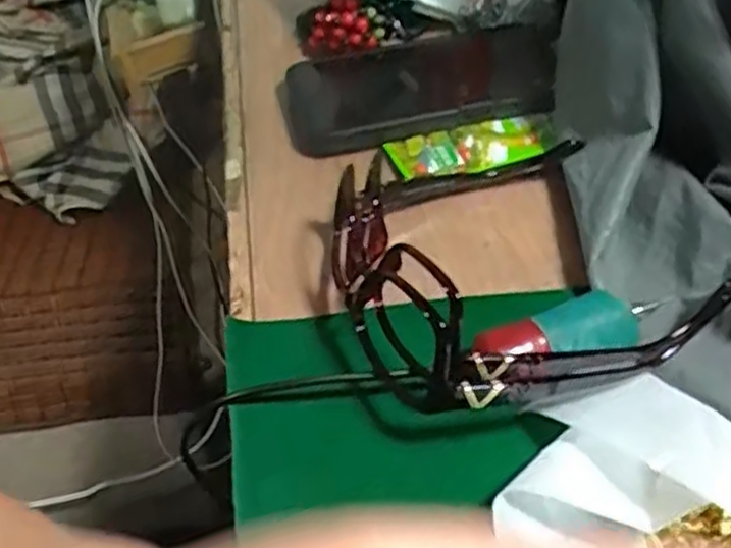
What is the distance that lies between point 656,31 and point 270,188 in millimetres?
218

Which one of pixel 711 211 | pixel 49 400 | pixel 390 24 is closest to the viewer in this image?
pixel 711 211

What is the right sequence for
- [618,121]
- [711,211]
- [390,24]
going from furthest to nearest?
[390,24], [618,121], [711,211]

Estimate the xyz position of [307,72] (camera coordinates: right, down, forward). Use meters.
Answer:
(-0.038, -0.132, 0.517)

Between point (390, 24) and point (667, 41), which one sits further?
point (390, 24)

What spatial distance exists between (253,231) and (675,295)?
8.63 inches

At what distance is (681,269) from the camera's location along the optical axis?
381 millimetres

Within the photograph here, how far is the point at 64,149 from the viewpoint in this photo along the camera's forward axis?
0.990 metres

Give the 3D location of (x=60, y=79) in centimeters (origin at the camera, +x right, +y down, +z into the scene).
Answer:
(-40.3, -25.7, 103.2)

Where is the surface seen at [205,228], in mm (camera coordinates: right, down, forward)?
(-169, -48, 828)

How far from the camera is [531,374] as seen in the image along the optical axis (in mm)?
326

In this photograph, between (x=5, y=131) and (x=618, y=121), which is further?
(x=5, y=131)

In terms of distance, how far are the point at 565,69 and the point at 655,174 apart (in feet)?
0.284

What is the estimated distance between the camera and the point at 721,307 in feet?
1.106

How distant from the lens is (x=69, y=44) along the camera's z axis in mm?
1072

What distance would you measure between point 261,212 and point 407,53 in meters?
0.186

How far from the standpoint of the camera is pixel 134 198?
1.007m

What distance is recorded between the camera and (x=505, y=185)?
0.449 meters

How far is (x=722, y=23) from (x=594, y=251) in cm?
11.7

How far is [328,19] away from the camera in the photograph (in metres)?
0.516

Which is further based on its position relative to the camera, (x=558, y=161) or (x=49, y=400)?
(x=49, y=400)

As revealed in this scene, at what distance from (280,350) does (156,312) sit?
1.751 ft

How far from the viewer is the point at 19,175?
38.86 inches
